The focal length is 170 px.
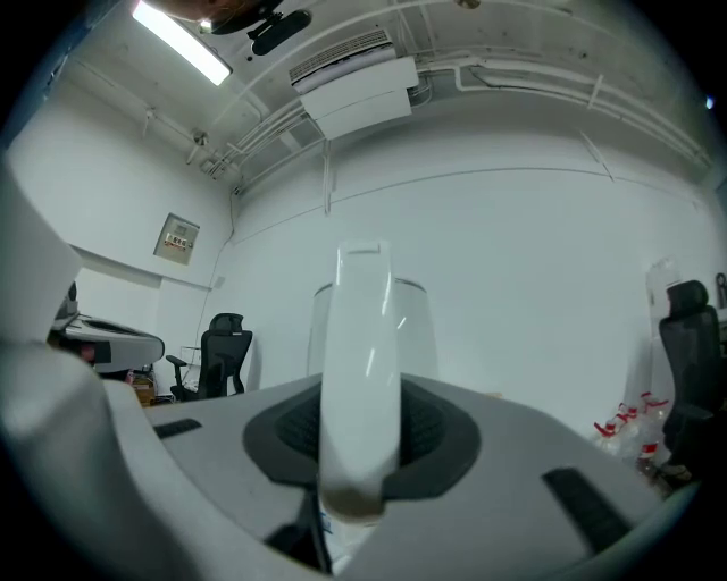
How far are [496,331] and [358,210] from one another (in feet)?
3.80

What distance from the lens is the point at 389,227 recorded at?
3.491 ft

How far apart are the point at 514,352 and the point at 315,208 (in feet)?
5.58

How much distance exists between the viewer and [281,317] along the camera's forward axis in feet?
4.07

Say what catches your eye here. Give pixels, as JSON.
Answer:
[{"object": "handle", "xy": [358, 363]}]

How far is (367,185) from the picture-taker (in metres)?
1.23

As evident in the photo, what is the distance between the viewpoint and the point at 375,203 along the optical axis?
1152 millimetres

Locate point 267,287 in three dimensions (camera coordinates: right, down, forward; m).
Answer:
(-0.871, -0.003, 1.380)

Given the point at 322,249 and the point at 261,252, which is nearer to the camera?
the point at 322,249

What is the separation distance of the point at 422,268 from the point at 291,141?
2.04 metres

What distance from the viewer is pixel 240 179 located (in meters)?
1.83

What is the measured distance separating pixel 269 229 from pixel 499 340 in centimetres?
205.6

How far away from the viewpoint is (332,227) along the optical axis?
1.25 meters

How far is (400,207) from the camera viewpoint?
1.07m

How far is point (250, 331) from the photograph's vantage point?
123.3cm

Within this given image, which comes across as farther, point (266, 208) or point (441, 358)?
point (266, 208)

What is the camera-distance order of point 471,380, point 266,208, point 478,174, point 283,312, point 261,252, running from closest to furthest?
point 471,380 → point 478,174 → point 283,312 → point 261,252 → point 266,208

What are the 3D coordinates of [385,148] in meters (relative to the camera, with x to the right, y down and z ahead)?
(0.166, -1.253, 1.278)
